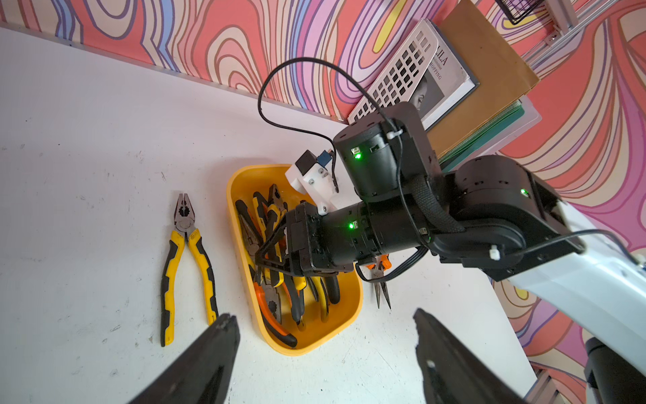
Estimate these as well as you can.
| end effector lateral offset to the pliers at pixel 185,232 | 7.2 inches to the left |
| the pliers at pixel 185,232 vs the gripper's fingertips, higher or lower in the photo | higher |
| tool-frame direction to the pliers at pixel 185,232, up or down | down |
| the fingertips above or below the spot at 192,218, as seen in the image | below |
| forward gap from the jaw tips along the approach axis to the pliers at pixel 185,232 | 7.3 inches |
